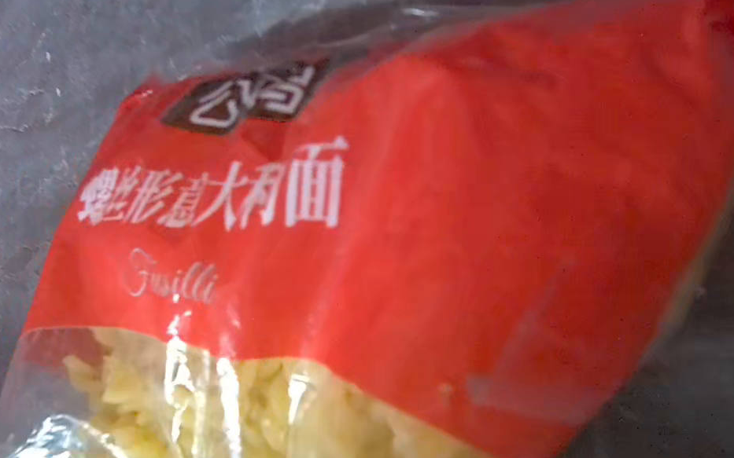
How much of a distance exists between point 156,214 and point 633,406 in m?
0.117

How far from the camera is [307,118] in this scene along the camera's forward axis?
11.3 centimetres

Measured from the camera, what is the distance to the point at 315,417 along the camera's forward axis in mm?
84

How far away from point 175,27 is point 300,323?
0.203 m

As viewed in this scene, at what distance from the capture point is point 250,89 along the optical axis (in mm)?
131

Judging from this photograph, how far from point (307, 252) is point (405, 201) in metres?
0.020

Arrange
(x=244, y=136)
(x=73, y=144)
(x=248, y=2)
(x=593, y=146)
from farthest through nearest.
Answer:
1. (x=73, y=144)
2. (x=248, y=2)
3. (x=244, y=136)
4. (x=593, y=146)

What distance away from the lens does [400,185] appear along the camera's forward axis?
94mm

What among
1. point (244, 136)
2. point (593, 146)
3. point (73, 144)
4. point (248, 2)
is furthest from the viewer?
point (73, 144)

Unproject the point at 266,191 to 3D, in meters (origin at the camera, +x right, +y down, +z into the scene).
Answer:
(-0.021, -0.007, 0.107)

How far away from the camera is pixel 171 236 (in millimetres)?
111

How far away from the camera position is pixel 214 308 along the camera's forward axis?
100mm

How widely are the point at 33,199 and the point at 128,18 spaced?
0.142 metres

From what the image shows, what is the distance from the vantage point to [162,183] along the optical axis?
0.395 ft

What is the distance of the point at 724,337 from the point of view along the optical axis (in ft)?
0.405

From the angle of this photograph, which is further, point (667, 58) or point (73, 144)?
point (73, 144)

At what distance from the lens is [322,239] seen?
97 millimetres

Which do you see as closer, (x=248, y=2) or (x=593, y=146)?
(x=593, y=146)

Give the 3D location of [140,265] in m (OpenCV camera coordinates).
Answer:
(-0.051, 0.008, 0.111)

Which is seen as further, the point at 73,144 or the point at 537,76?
the point at 73,144

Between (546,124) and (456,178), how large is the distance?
1.7cm

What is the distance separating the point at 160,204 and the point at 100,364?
0.037m

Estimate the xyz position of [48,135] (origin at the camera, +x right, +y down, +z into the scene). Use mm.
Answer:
(-206, -57, 321)
